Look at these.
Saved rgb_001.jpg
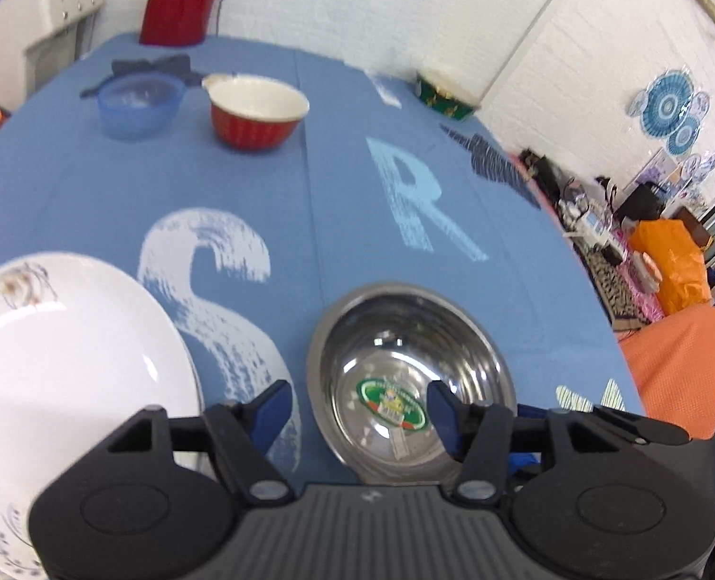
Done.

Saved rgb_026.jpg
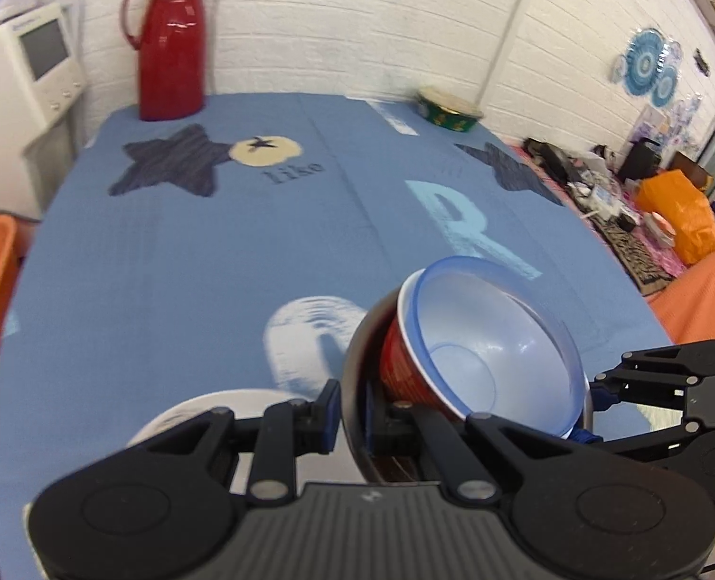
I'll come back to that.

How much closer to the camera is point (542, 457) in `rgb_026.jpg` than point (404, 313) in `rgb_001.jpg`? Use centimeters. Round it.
18 cm
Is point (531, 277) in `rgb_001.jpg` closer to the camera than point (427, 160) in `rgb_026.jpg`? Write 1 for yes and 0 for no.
1
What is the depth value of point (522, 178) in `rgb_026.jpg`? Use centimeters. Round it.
~62 cm
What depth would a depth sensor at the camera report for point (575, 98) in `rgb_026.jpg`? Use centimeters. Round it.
~87 cm
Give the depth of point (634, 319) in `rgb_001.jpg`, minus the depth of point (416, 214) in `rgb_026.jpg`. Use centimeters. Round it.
25 cm
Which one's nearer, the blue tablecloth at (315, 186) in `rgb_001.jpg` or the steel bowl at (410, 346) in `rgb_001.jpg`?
the steel bowl
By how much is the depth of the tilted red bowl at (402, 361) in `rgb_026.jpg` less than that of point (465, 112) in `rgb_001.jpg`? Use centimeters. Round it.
54 cm
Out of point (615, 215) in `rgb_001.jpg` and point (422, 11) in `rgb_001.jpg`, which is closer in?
point (422, 11) in `rgb_001.jpg`
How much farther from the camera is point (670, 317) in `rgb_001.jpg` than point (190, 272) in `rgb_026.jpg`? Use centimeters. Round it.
34 cm
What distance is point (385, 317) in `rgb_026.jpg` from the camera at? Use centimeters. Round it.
~17 cm
